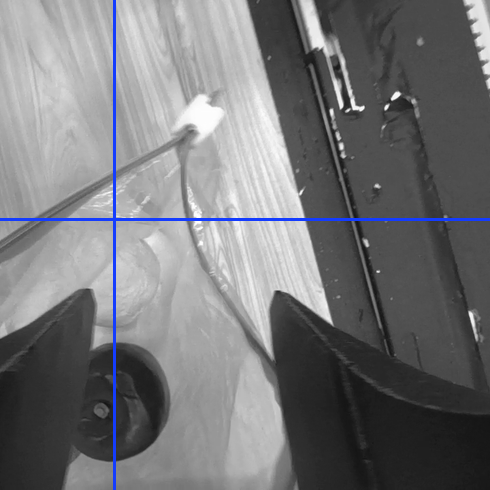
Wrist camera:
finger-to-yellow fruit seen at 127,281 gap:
22 centimeters.
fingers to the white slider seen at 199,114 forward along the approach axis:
24 centimeters.
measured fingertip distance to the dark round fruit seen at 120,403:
10 centimeters.
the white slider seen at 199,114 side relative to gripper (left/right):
Right.
